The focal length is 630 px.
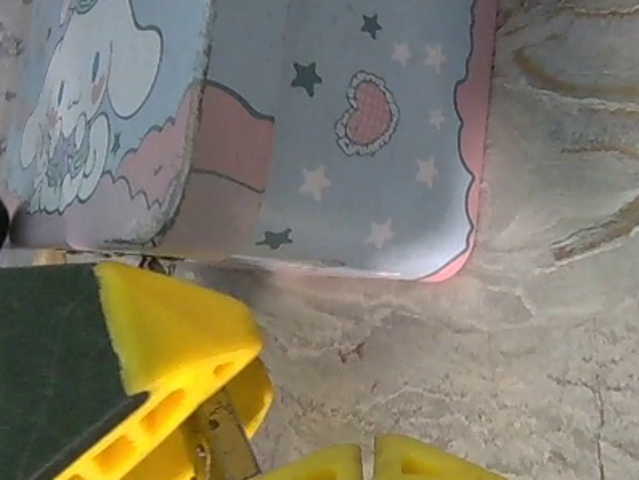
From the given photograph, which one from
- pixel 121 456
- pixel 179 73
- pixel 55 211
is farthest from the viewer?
pixel 55 211

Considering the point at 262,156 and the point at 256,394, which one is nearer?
the point at 262,156

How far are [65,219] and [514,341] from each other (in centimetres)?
11.1

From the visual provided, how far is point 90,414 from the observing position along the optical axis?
124 millimetres

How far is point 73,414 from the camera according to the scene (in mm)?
124

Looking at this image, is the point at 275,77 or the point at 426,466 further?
the point at 275,77

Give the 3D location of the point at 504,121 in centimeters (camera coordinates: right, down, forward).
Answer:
(4.3, -2.8, 14.4)

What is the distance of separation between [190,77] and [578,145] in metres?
0.08

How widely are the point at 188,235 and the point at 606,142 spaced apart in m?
0.08

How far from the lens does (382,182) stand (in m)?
0.13

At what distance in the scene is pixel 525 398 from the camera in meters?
0.13

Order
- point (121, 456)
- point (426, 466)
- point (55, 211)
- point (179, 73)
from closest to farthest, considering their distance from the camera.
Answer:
point (426, 466) < point (179, 73) < point (121, 456) < point (55, 211)

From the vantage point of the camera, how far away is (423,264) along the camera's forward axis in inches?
5.55

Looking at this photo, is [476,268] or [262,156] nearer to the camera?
[262,156]

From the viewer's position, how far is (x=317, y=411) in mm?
185

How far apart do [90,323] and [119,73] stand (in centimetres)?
5.5

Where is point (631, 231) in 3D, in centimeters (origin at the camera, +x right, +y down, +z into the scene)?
(5.9, -0.2, 11.5)

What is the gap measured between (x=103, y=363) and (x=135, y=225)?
3.3cm

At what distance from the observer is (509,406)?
0.13m

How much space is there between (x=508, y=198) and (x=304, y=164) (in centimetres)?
5.0

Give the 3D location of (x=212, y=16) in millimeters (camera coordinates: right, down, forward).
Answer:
(-18, -38, 106)

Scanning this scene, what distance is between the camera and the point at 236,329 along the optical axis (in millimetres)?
152

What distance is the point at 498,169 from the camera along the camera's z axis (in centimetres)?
14.3
